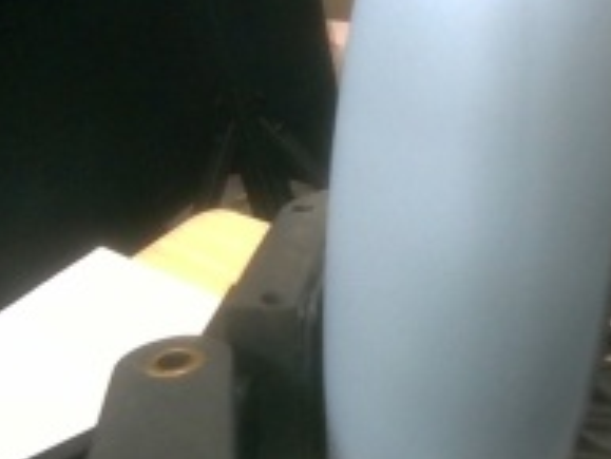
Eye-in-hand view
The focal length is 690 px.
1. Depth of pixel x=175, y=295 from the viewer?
0.48m
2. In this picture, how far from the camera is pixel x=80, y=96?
1.34m
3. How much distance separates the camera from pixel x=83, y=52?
1.31m
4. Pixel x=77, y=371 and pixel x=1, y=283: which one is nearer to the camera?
Pixel x=77, y=371
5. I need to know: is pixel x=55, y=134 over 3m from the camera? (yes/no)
No
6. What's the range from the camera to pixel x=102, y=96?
1.37m
